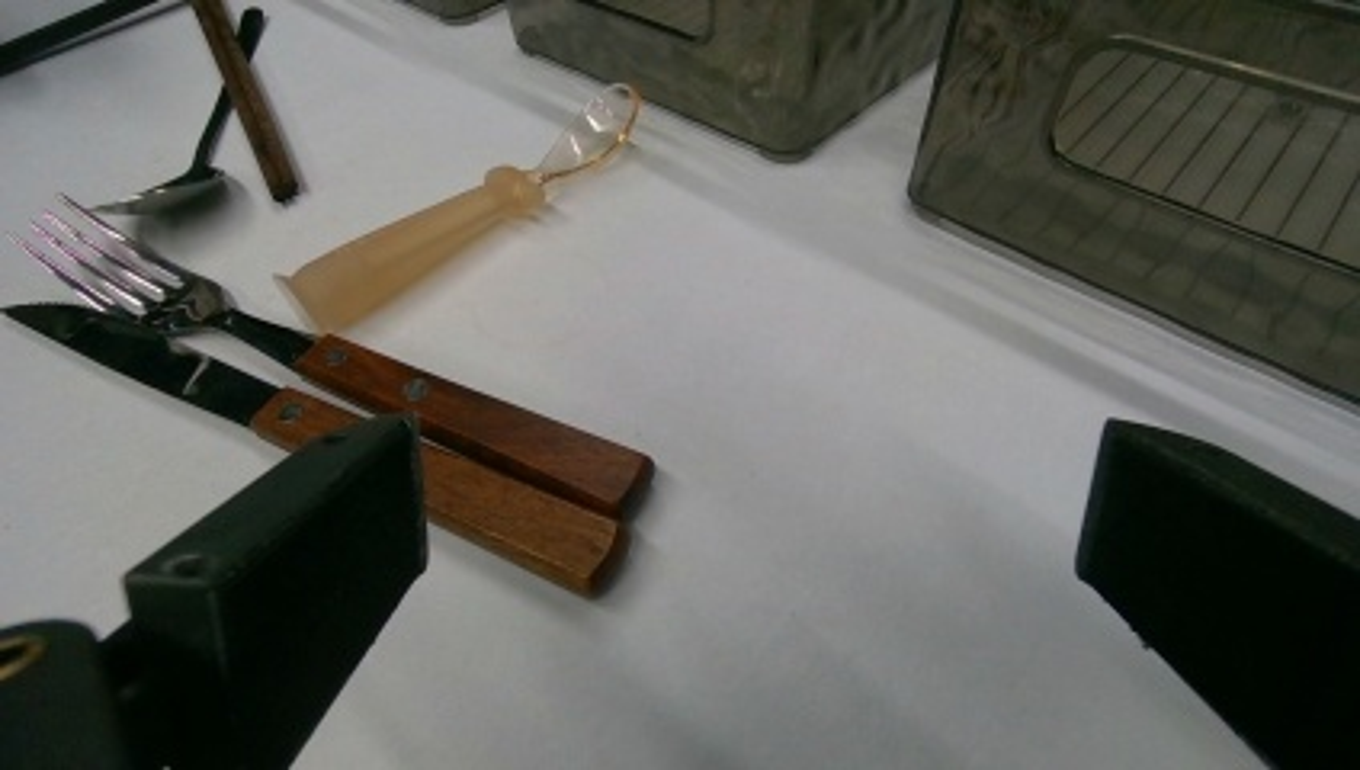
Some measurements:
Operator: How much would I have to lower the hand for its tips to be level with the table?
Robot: The tips are 0.043 m up.
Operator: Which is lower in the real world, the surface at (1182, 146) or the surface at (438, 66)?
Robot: It's the surface at (438, 66).
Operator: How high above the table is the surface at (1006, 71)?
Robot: Its height is 0.047 m.
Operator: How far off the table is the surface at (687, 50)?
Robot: It's 0.027 m up.
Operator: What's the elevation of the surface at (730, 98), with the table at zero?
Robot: Its height is 0.016 m.
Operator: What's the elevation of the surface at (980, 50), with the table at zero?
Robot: It's 0.049 m up.
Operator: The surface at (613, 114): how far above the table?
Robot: It's 0.000 m up.
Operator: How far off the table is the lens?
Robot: It's 0.135 m up.
